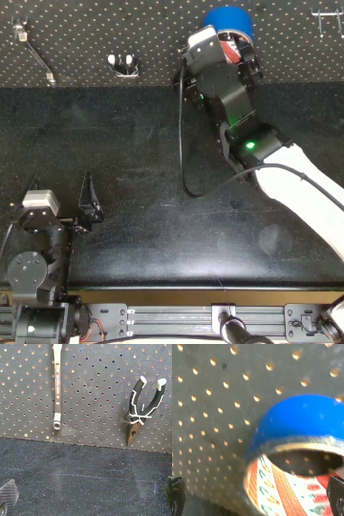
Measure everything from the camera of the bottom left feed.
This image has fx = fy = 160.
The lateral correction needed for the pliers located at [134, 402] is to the right.
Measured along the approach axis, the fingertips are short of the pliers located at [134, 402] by 22.9 cm.
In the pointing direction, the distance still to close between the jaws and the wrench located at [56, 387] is 23.8 cm.
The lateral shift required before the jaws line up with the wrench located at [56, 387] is 7.9 cm to the left.
